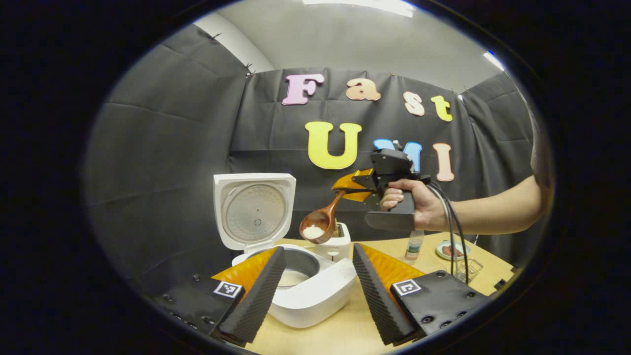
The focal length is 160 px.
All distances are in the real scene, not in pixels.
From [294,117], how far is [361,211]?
2.645 ft

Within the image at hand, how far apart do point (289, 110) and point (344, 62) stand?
191.8 centimetres

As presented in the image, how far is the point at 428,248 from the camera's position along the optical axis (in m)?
0.632

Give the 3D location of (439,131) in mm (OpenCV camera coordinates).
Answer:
(925, -407, 857)

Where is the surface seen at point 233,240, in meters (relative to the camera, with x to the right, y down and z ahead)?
(-0.242, 0.203, 0.386)

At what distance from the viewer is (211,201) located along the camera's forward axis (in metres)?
0.756

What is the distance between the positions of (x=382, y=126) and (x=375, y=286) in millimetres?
1048

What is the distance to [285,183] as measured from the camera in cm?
46.9

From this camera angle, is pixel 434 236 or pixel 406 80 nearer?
pixel 434 236

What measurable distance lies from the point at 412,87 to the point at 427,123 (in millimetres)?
378

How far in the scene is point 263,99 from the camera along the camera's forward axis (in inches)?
38.11

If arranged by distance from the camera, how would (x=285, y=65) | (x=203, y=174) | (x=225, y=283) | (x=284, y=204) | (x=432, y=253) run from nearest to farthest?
(x=225, y=283), (x=284, y=204), (x=432, y=253), (x=203, y=174), (x=285, y=65)

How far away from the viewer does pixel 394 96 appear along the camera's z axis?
901 millimetres

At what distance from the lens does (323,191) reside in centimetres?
93.2

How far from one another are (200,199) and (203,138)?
39.1 cm

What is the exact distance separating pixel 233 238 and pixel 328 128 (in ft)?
2.781

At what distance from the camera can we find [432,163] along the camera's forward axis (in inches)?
34.40

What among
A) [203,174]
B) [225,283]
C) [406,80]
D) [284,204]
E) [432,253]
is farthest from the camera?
[406,80]

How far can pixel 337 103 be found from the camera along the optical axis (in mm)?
953

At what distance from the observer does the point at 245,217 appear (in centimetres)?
40.4

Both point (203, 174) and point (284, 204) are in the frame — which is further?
point (203, 174)

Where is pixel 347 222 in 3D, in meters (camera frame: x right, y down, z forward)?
(0.197, 0.299, 0.929)

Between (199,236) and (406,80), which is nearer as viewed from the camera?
(199,236)
